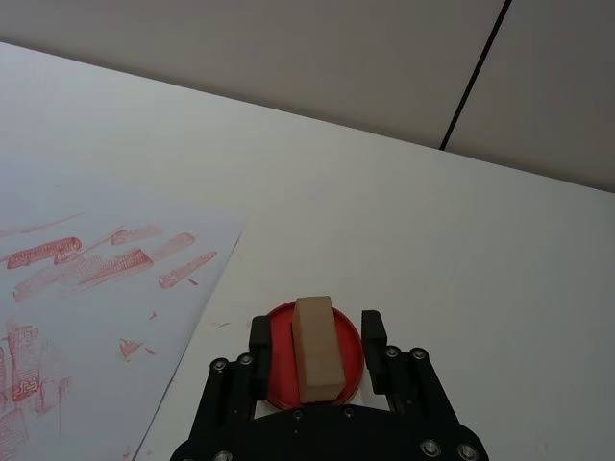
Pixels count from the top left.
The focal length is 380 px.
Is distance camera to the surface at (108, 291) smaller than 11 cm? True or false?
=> false
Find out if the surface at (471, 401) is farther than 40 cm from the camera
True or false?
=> false
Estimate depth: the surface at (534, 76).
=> roughly 34 cm
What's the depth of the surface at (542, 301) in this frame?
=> roughly 28 cm
